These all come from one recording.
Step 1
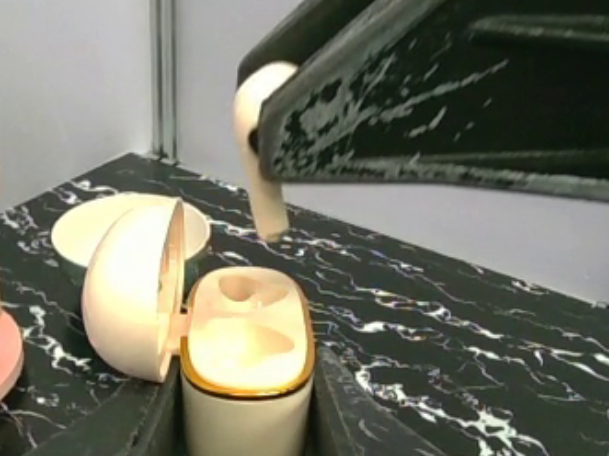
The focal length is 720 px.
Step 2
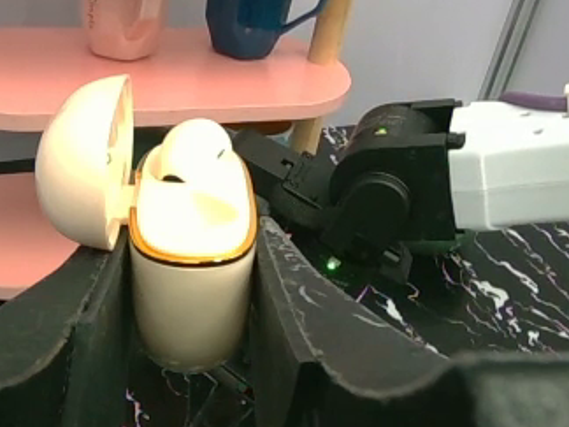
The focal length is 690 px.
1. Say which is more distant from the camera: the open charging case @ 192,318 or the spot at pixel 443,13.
the spot at pixel 443,13
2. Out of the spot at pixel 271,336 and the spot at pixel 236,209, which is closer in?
the spot at pixel 271,336
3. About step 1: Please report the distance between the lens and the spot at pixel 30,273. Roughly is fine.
75 cm
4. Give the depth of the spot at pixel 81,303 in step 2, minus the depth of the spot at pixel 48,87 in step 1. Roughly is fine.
-78 cm
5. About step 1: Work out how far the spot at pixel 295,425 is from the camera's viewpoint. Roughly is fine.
12 cm
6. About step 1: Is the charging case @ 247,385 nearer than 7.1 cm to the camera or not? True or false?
false
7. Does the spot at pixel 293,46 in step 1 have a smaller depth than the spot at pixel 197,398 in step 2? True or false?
true
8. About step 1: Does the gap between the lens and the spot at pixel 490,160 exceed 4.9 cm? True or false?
true
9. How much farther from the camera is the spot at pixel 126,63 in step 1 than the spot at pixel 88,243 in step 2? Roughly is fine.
86 cm
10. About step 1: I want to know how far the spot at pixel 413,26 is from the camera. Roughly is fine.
11 cm
